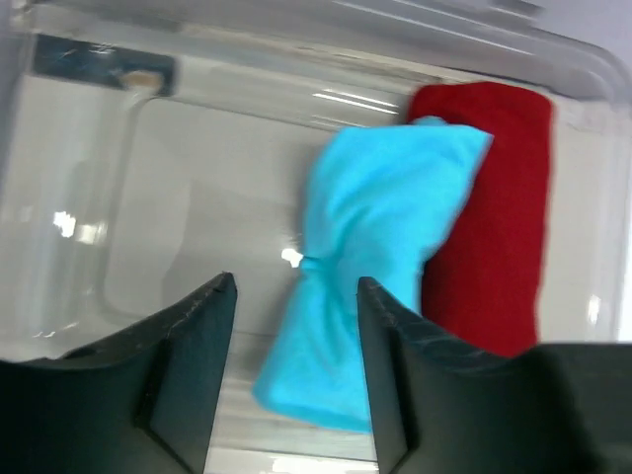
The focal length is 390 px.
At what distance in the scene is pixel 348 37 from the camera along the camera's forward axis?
0.292 m

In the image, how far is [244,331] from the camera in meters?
0.306

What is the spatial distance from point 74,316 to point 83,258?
44 millimetres

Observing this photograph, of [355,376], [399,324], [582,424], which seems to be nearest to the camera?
[582,424]

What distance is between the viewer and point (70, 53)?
0.972 ft

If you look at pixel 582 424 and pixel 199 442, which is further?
pixel 199 442

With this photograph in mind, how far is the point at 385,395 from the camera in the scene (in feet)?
0.310

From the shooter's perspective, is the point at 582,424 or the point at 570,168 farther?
the point at 570,168

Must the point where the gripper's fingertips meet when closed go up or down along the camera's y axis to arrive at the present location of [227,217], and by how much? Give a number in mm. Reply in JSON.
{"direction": "up", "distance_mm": 35}

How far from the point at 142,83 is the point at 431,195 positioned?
9.30 inches

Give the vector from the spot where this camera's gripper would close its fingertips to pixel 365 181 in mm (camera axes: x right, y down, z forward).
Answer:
(43, -56, 108)

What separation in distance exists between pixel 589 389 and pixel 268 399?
248 mm

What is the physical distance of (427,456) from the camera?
70 millimetres

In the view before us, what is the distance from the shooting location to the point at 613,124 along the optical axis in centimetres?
36.9

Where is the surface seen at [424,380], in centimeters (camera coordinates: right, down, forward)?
(1.9, 2.3, 6.3)

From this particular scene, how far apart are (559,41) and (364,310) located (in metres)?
0.267

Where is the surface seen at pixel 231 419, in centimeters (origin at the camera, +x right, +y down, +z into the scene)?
(-6.0, 14.0, 30.3)

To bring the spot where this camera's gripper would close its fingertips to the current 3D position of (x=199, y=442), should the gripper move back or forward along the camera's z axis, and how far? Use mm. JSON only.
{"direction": "back", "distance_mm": 42}

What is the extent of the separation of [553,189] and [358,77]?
208mm

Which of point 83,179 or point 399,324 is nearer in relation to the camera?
point 399,324

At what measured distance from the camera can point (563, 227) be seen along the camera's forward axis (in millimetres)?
355

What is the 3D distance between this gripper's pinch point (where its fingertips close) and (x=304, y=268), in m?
0.151

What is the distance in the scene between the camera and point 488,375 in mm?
42

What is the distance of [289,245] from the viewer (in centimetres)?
31.4

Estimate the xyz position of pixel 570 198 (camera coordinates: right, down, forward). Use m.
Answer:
(0.244, -0.039, 0.358)

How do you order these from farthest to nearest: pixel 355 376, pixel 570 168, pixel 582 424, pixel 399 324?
pixel 570 168, pixel 355 376, pixel 399 324, pixel 582 424

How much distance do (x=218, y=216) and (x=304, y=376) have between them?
0.139 meters
